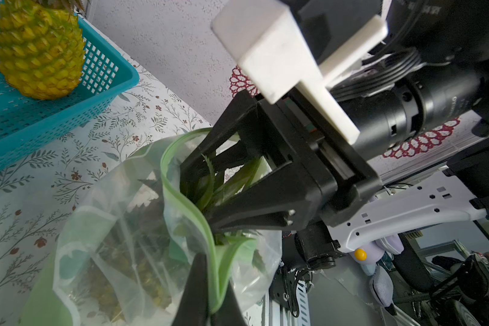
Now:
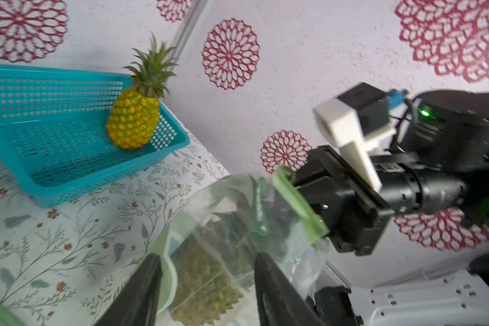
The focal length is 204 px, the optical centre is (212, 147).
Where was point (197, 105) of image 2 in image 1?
[142, 26]
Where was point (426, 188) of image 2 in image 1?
moved
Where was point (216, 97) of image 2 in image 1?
[166, 12]
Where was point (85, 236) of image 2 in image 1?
[3, 241]
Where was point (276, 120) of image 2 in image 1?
hidden
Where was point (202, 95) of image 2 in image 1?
[146, 9]
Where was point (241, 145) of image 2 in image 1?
[206, 75]
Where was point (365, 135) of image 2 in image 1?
moved
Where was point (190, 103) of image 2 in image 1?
[132, 23]
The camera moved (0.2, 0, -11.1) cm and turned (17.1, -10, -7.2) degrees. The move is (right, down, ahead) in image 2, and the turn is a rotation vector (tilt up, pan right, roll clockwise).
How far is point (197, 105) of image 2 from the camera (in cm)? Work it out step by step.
In image 1: (142, 26)
Lens distortion: small, but non-square pixels can throw off triangulation
Depth ≈ 80.8 cm
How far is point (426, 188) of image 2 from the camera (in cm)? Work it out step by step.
In image 1: it moved, so can't triangulate
Depth ≈ 19.3 cm
